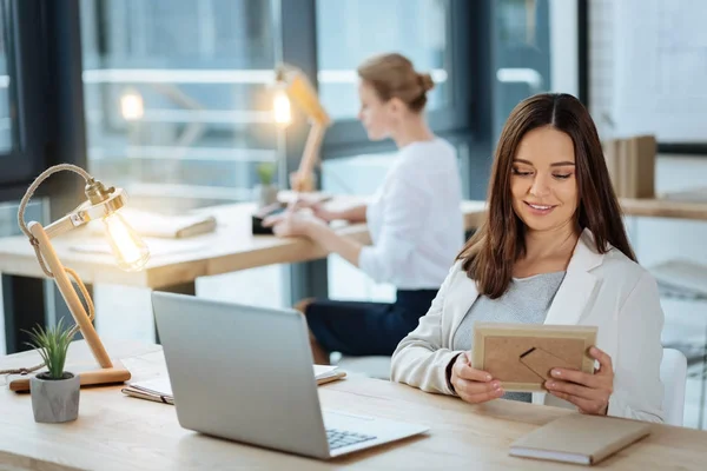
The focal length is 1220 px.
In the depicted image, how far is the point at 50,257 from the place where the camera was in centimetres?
237

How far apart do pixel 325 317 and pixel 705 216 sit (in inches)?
68.5

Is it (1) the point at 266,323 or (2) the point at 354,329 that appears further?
(2) the point at 354,329

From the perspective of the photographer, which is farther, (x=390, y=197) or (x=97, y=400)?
(x=390, y=197)

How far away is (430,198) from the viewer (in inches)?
158

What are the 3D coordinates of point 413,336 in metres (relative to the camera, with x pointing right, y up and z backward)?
(0.12, -0.21, -2.55)

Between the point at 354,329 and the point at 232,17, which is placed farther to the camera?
the point at 232,17

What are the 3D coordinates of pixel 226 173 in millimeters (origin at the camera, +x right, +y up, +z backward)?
(-523, 255, -5055)

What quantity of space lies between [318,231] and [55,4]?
1239 mm

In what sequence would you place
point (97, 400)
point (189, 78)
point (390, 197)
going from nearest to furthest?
1. point (97, 400)
2. point (390, 197)
3. point (189, 78)

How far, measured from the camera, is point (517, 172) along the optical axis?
248 cm

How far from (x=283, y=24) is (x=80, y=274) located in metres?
1.79

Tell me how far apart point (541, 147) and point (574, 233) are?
0.64 feet

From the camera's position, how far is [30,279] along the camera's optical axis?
4281mm

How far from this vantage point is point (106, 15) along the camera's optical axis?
4449mm

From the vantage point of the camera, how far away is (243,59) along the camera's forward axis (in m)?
5.07

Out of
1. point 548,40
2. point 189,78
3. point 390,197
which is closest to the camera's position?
point 390,197

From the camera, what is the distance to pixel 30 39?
4.27 metres

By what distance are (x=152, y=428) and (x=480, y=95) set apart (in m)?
4.45

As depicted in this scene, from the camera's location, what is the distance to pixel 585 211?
97.4 inches

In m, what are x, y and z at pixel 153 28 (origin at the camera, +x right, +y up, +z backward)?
(-0.76, 0.79, -4.68)

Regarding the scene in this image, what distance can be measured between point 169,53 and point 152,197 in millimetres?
567

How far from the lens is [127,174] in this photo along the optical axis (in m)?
4.62
